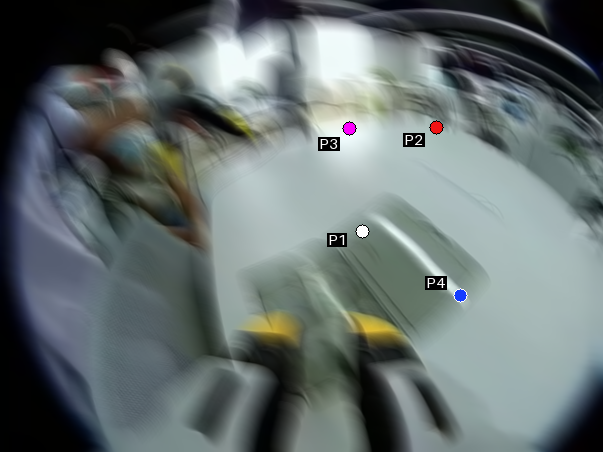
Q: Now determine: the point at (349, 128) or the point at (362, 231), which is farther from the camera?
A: the point at (349, 128)
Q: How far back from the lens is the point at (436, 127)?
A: 82.0cm
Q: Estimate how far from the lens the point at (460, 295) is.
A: 16.8cm
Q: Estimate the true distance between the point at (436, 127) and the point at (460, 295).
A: 101.9cm
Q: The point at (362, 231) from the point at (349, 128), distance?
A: 68.6cm
